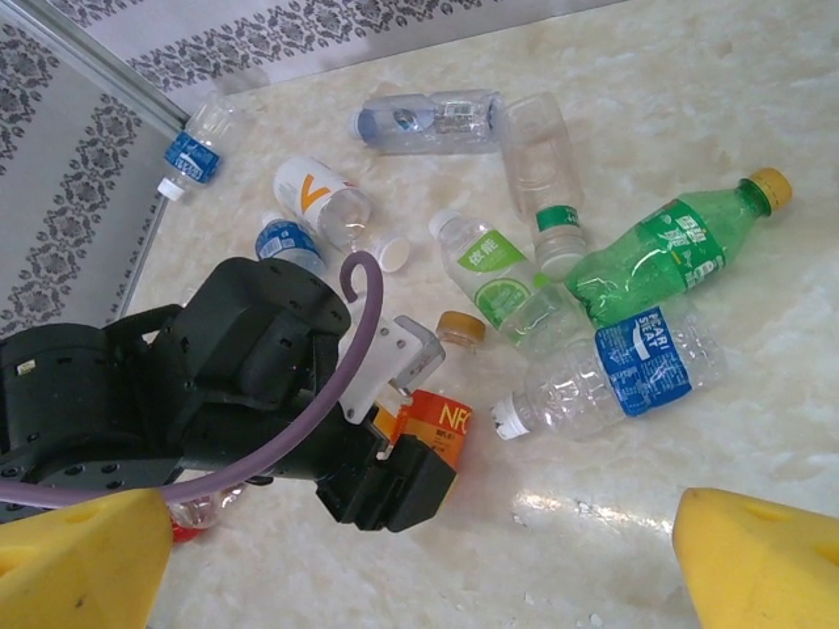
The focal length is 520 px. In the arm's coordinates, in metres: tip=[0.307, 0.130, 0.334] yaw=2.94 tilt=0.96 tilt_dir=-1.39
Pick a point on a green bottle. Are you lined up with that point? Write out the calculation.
Green bottle: pixel (669, 243)
Where the gripper would land if it went straight down: (640, 536)
Gap right in the image: about 0.056 m
Gap up in the image: about 0.185 m
Image right, in the arm's axes = (cos(yaw), sin(yaw)) = (cos(2.94), sin(2.94)) = (-0.980, 0.200)
Image up, in the arm's axes = (-sin(yaw), cos(yaw)) = (-0.200, -0.980)
Move = gap right * image right + gap up * image up = 0.056 * (-0.980, 0.200) + 0.185 * (-0.200, -0.980) = (-0.092, -0.170) m
New position = tip + move = (0.307, 0.130) + (-0.092, -0.170) = (0.215, -0.040) m
Distance to move = sqrt((-0.092)^2 + (-0.170)^2) = 0.193 m
Lined up (within 0.02 m)? 0.193 >= 0.02, so no
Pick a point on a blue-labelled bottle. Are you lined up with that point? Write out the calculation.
Blue-labelled bottle: pixel (629, 367)
Where the gripper would land if it went straight down: (640, 536)
Gap right in the image: about 0.017 m (measured parallel to the ground, though from here the point appears left of the landing spot)
Gap up in the image: about 0.102 m
Image right, in the arm's axes = (cos(yaw), sin(yaw)) = (cos(2.94), sin(2.94)) = (-0.980, 0.200)
Image up, in the arm's axes = (-sin(yaw), cos(yaw)) = (-0.200, -0.980)
Move = gap right * image right + gap up * image up = 0.017 * (-0.980, 0.200) + 0.102 * (-0.200, -0.980) = (-0.037, -0.097) m
New position = tip + move = (0.307, 0.130) + (-0.037, -0.097) = (0.270, 0.033) m
Distance to move = sqrt((-0.037)^2 + (-0.097)^2) = 0.104 m
Lined up (within 0.02 m)? 0.104 >= 0.02, so no
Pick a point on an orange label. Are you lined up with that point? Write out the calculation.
Orange label: pixel (439, 426)
Where the gripper would land if it went straight down: (640, 536)
Gap right in the image: about -0.127 m
Gap up in the image: about 0.081 m
Image right, in the arm's axes = (cos(yaw), sin(yaw)) = (cos(2.94), sin(2.94)) = (-0.980, 0.200)
Image up, in the arm's axes = (-sin(yaw), cos(yaw)) = (-0.200, -0.980)
Move = gap right * image right + gap up * image up = -0.127 * (-0.980, 0.200) + 0.081 * (-0.200, -0.980) = (0.108, -0.105) m
New position = tip + move = (0.307, 0.130) + (0.108, -0.105) = (0.415, 0.025) m
Distance to move = sqrt(0.108^2 + (-0.105)^2) = 0.151 m
Lined up (within 0.02 m)? 0.151 >= 0.02, so no
